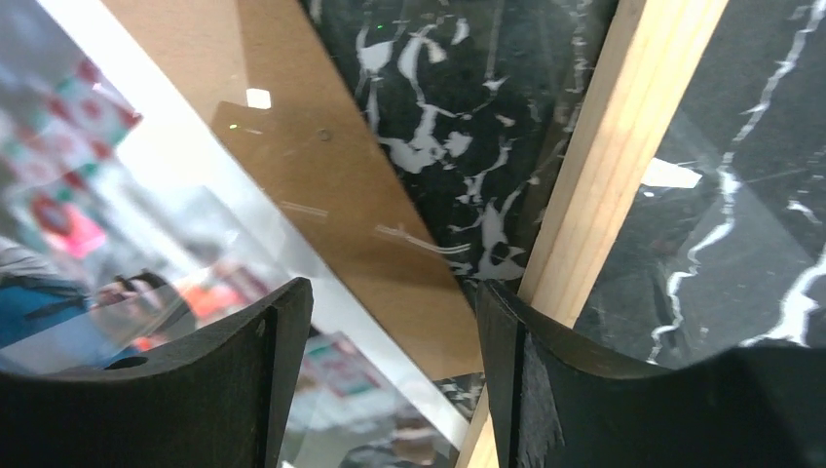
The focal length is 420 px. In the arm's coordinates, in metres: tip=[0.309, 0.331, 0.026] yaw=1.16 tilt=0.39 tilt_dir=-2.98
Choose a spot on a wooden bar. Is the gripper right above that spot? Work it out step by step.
Wooden bar: at (660, 29)
Spot straight below the gripper: (395, 278)
Error right in the picture ≈ 0.063 m
Error up in the picture ≈ 0.084 m
Picture right, in the arm's axes = (cos(yaw), sin(yaw)) = (cos(1.16), sin(1.16)) = (0.399, 0.917)
Picture up, in the arm's axes = (-sin(yaw), cos(yaw)) = (-0.917, 0.399)
Move = error right × picture right + error up × picture up = 0.063 × (0.399, 0.917) + 0.084 × (-0.917, 0.399) = (-0.052, 0.091) m
Target = tip + move = (0.309, 0.331) + (-0.052, 0.091) = (0.257, 0.422) m
Distance to move = √((-0.052)² + 0.091²) = 0.105 m
Lined up (within 0.02 m)? 0.105 ≥ 0.02, so no
